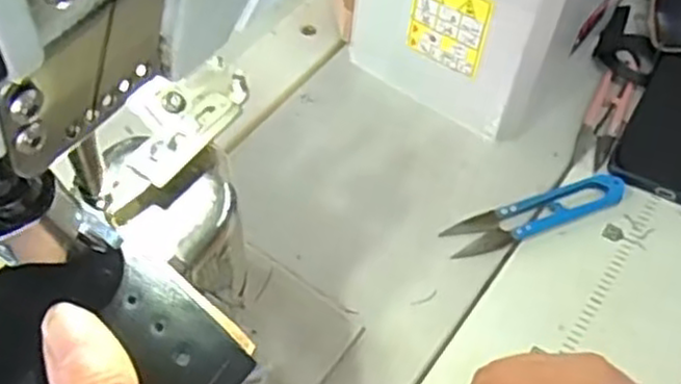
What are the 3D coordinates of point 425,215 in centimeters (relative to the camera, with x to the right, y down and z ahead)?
(5.2, 1.5, 46.5)

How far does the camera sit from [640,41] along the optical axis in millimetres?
549

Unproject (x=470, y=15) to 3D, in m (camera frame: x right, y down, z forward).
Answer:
(0.075, -0.102, 0.438)

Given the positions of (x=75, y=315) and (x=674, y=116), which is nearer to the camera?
(x=75, y=315)

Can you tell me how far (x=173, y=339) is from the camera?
22.4 cm

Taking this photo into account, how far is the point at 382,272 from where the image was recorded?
0.44m

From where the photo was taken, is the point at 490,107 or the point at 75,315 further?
the point at 490,107

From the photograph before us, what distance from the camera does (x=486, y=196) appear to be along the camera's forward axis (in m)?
0.47

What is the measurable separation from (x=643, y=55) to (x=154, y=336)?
1.462 ft

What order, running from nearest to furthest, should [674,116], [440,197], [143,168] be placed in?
[143,168] < [440,197] < [674,116]

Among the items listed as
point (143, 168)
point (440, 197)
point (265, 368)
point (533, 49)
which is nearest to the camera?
point (143, 168)

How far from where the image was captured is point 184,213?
0.25m

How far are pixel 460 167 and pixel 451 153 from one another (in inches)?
0.46

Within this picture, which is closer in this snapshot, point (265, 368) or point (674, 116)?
point (265, 368)

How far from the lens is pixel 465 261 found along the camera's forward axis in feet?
1.47

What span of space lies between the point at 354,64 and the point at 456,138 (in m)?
0.09

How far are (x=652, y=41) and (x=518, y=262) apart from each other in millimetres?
214

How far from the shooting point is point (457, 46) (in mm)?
460

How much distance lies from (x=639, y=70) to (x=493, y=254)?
200mm

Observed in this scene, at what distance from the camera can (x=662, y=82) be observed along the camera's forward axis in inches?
21.64

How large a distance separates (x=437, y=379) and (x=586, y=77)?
255 millimetres

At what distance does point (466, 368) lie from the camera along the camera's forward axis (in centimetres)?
40.8

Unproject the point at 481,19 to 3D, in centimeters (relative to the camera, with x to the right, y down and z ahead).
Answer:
(8.1, -9.9, 43.6)
